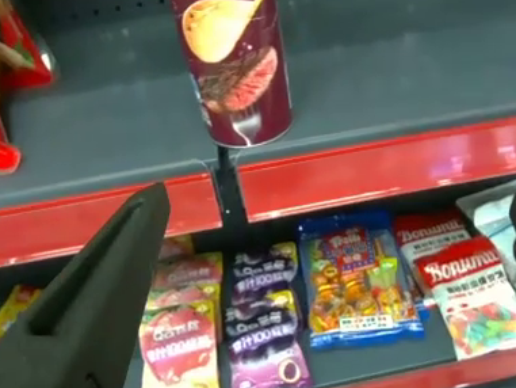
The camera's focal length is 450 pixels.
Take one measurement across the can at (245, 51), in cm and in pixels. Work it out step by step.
Real size ≈ 6.0 cm
Opposite edges: (187, 60), (282, 46)
Size in pixels = √((282 - 187)² + (60 - 46)²) = 96 px
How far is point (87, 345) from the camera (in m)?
0.080
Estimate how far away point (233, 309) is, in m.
0.698
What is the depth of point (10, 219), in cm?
30.4
